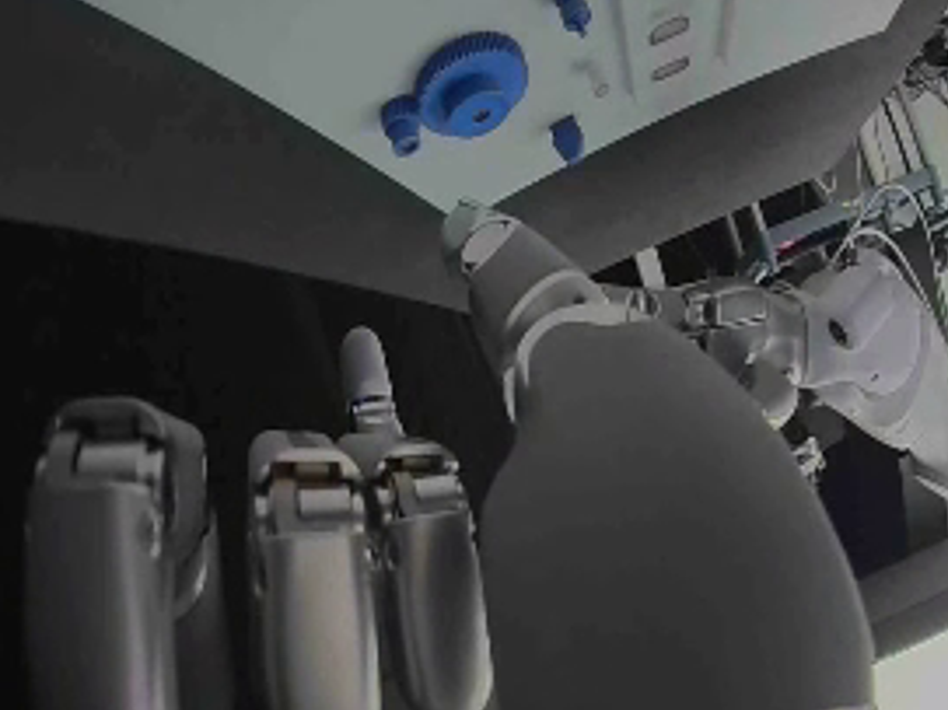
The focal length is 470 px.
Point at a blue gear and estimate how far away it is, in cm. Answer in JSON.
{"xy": [474, 82], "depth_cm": 21.4}
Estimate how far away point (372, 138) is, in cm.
24.5
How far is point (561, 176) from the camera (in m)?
0.38
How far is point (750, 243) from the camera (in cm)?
132.6
